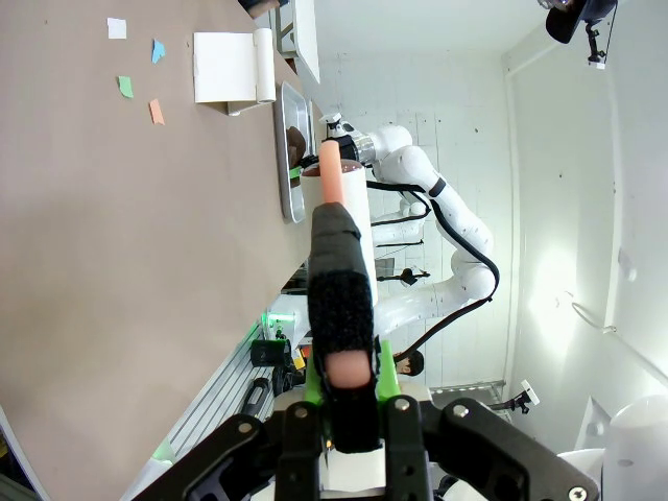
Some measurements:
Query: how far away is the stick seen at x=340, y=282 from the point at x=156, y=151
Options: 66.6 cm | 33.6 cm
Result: 33.6 cm
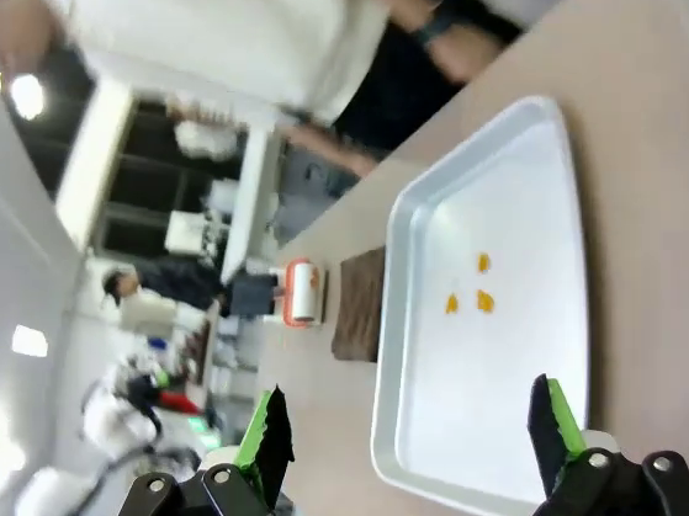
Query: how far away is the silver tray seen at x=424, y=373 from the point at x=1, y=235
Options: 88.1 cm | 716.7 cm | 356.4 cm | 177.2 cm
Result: 356.4 cm
